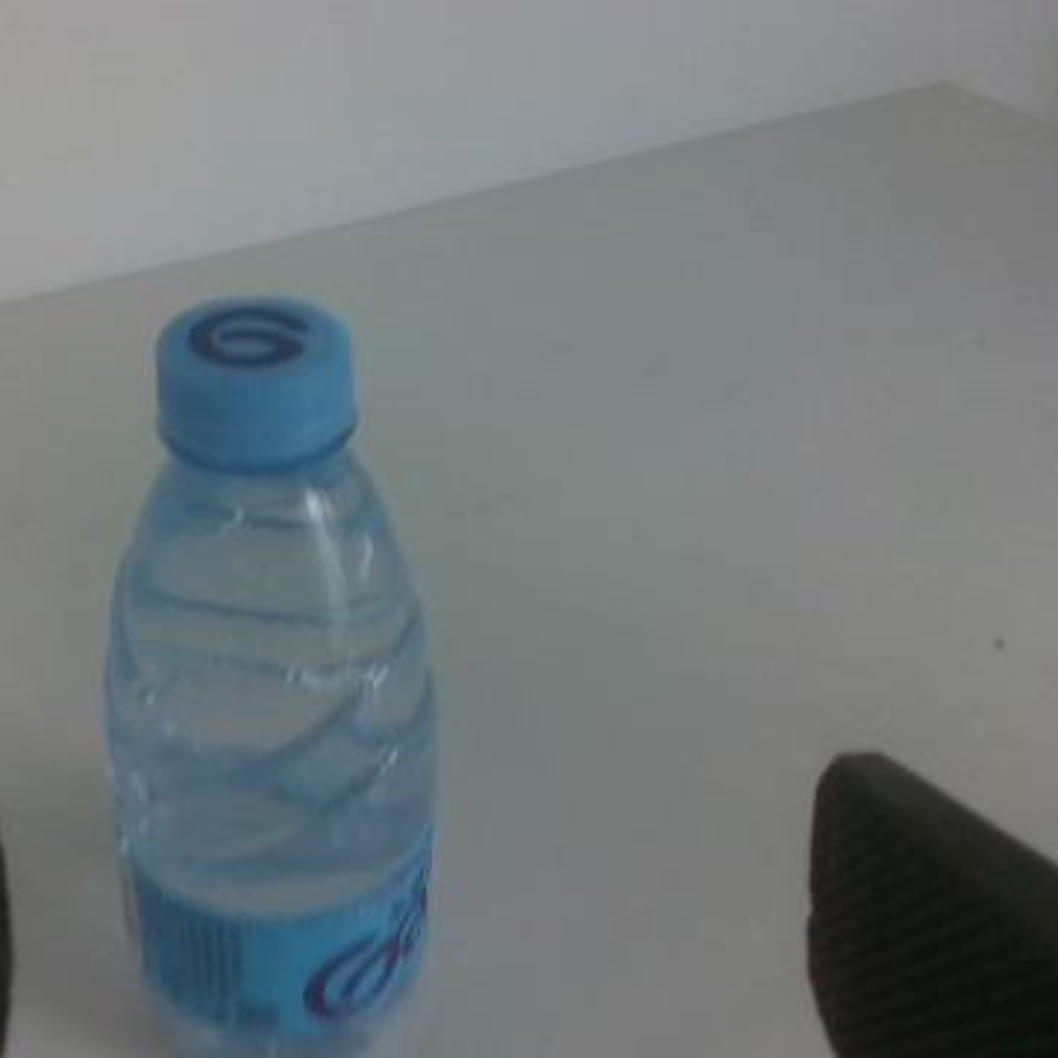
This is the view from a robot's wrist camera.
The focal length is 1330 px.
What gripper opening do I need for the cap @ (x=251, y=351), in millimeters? approx. 31 mm
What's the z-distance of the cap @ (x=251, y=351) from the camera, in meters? approx. 0.216 m
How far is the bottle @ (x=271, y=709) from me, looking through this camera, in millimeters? approx. 235 mm
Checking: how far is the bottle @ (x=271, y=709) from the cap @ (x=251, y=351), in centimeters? approx. 6.4 cm
